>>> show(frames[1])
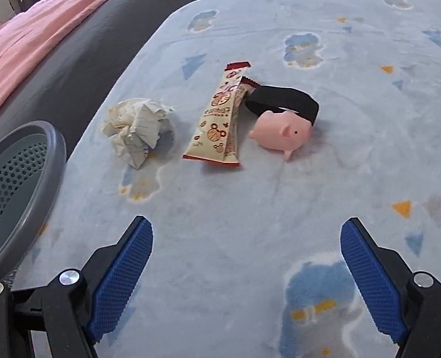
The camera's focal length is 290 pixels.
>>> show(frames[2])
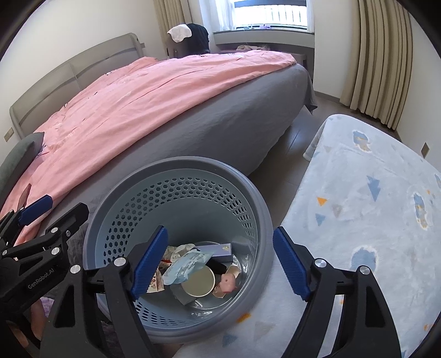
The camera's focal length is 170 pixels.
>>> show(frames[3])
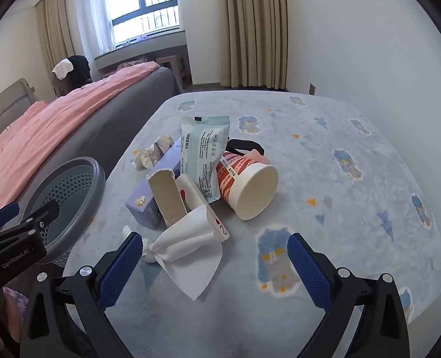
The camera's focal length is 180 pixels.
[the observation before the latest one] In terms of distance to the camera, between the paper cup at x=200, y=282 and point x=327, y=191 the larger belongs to the paper cup at x=200, y=282.
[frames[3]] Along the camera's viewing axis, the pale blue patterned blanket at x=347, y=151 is 31.1 cm out.
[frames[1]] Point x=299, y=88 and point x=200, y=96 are 11.0 cm apart.
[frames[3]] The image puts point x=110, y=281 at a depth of 6.1 cm.
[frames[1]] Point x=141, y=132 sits 24.5 cm from the camera.
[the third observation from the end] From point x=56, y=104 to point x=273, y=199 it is 51.2 cm.
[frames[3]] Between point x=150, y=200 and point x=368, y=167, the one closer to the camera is point x=150, y=200.
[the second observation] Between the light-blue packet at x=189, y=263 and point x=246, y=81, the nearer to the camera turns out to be the light-blue packet at x=189, y=263.
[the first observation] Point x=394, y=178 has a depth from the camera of 19.5 cm.
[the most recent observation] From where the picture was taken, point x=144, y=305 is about 14.9 cm away.
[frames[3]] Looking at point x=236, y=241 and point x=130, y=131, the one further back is point x=130, y=131.
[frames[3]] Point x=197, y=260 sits 18.8 cm from the camera.
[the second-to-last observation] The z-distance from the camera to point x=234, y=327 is 12.0 cm.
